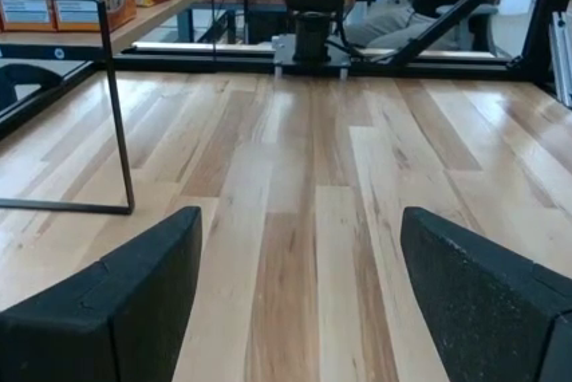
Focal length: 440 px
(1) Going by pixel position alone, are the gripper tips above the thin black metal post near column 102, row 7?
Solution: no
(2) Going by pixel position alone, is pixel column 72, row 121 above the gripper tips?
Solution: yes
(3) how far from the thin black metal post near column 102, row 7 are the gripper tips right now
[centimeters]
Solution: 26.3 centimeters
